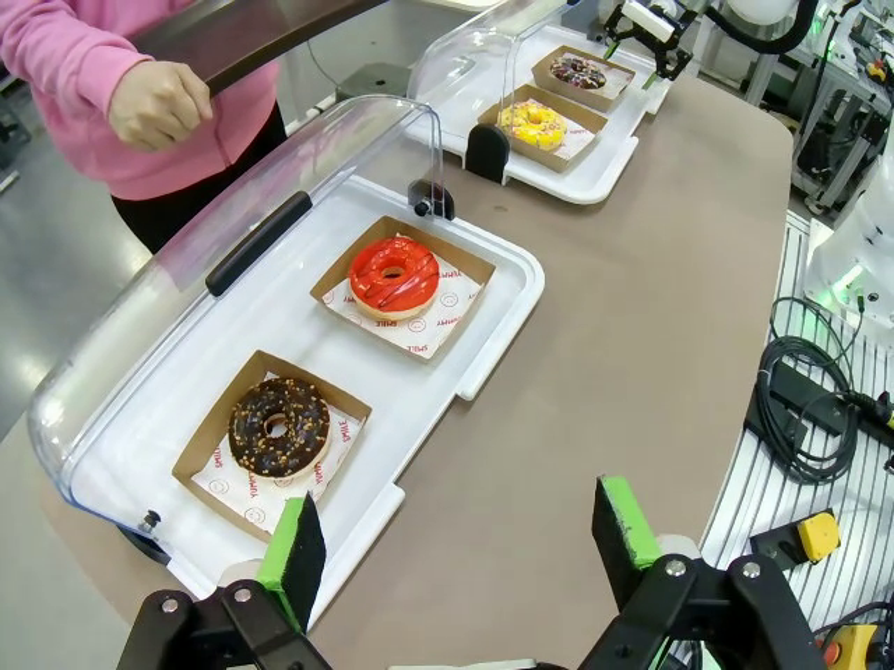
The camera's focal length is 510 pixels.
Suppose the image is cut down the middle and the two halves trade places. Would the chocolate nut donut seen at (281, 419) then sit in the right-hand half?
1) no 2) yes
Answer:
2) yes
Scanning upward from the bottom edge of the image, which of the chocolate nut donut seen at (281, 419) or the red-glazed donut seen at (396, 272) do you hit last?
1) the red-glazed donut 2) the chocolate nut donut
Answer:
1) the red-glazed donut
